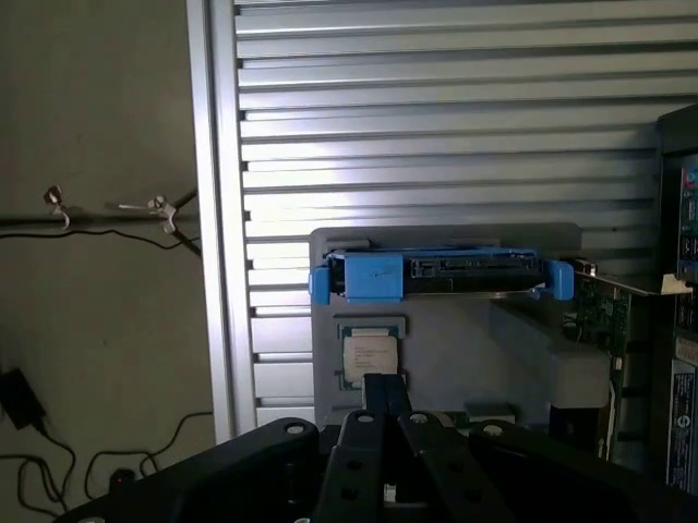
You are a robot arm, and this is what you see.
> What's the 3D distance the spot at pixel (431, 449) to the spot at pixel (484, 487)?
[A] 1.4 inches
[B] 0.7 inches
B
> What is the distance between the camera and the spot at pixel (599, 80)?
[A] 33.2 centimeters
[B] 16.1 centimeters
A
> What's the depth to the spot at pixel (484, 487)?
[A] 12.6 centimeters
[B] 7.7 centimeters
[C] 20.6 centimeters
B
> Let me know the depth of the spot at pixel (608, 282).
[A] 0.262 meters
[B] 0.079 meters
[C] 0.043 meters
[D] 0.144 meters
A
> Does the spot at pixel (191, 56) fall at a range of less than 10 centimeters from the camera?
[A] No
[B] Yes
A
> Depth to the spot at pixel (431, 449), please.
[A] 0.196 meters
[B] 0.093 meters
B
